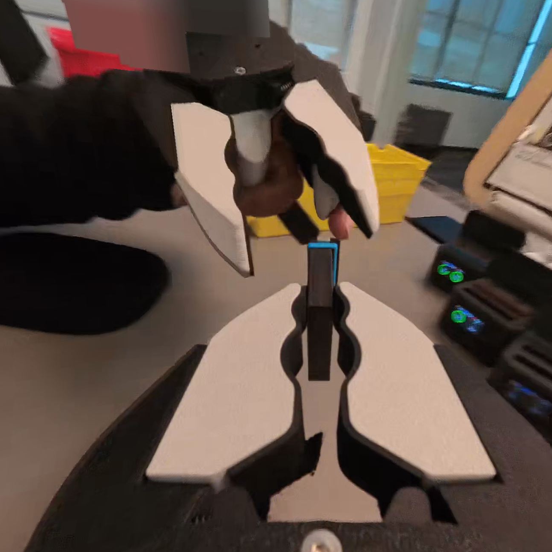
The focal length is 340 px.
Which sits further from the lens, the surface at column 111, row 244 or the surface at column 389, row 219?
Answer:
The surface at column 389, row 219.
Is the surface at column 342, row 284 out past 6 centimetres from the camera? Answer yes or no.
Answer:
Yes.
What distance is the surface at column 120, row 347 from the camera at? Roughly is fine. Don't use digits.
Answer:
Thirty centimetres.
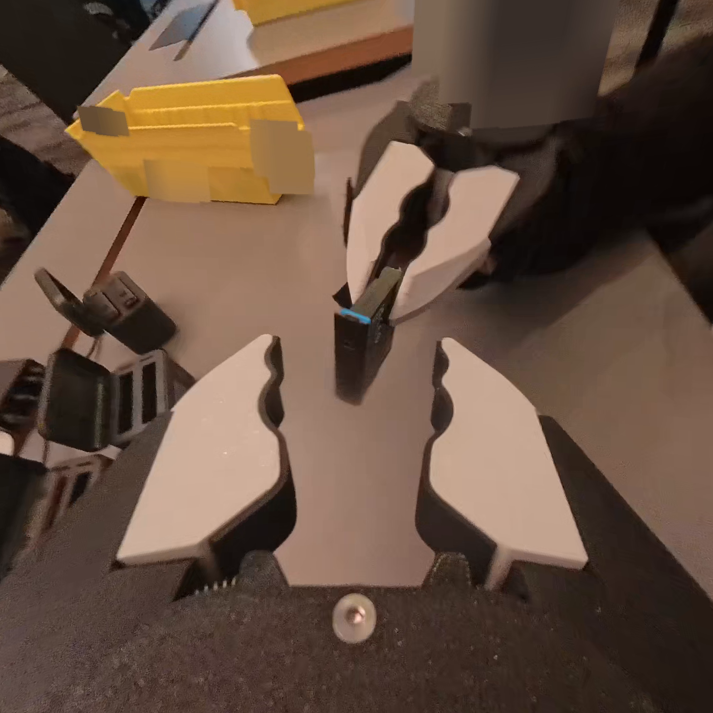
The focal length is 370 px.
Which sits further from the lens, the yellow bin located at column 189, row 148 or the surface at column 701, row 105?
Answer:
The yellow bin located at column 189, row 148.
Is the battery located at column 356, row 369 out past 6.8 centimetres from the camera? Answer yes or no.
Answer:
Yes.
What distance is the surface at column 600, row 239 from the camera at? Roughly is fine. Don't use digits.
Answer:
Thirty-three centimetres.
